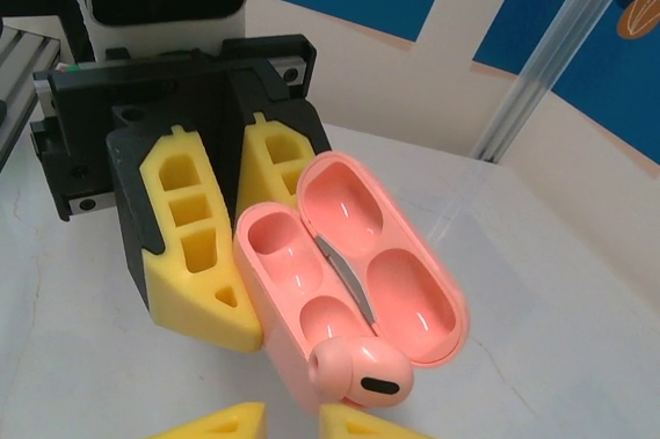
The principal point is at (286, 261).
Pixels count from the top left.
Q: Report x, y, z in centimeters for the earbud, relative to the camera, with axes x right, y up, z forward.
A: (1.6, -2.3, 9.6)
